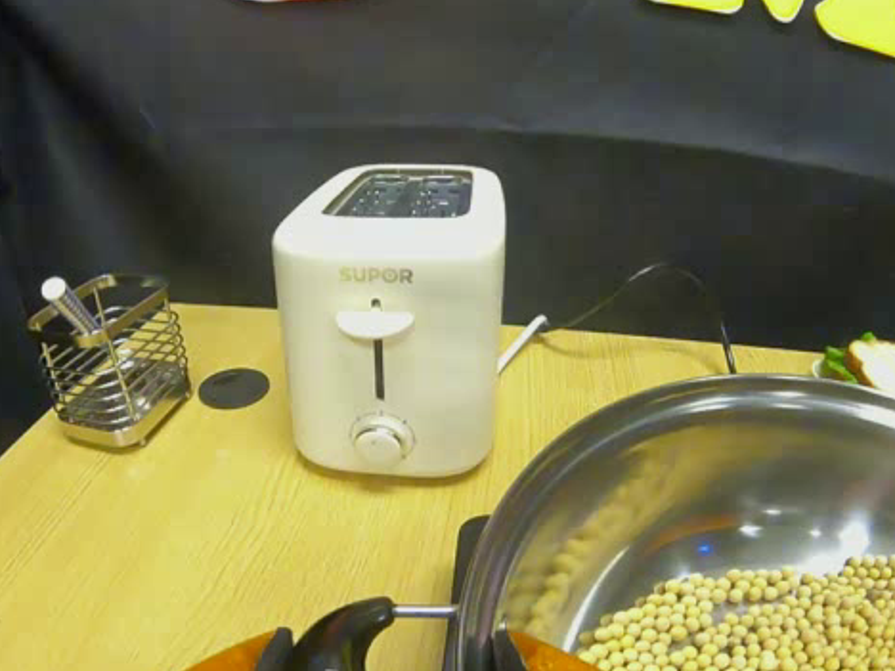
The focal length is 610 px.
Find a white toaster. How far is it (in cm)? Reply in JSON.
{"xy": [392, 241], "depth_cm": 26.8}
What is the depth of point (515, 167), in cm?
52.7
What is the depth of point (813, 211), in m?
0.50
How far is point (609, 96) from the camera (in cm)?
48.6
